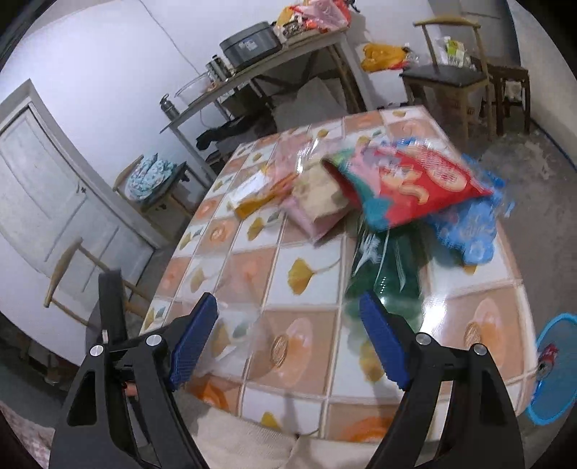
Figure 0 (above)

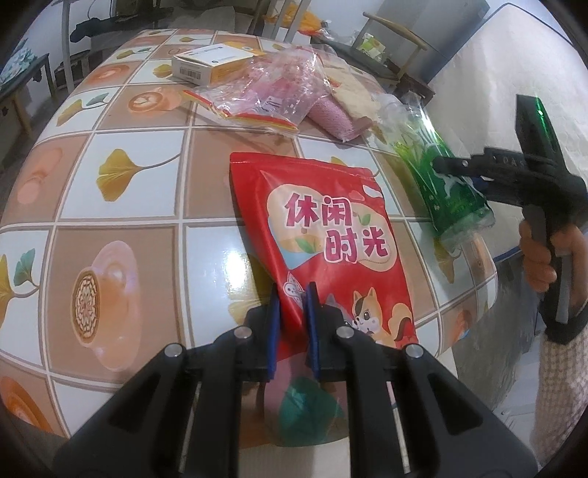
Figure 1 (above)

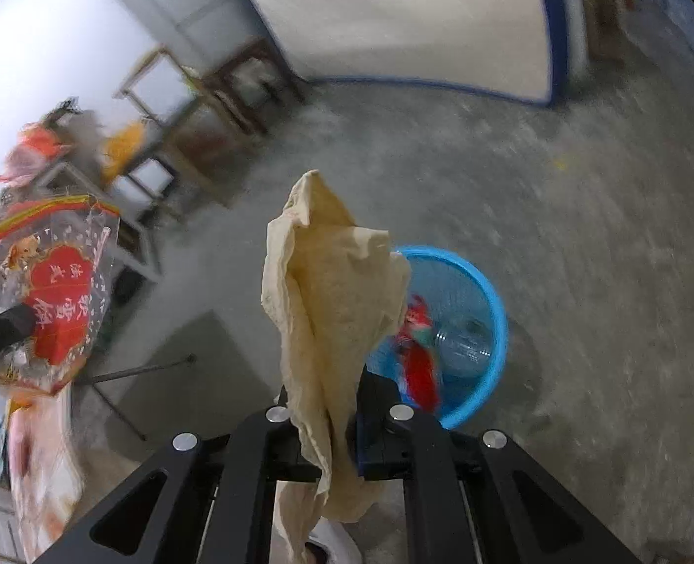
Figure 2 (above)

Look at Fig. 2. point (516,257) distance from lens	21.8in.
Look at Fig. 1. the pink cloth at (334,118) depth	8.2in.
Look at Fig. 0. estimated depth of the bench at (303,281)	10.4in.
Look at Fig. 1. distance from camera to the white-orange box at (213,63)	7.2in.
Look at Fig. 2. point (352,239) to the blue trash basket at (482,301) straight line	12.5in.
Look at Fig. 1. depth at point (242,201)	5.6in.
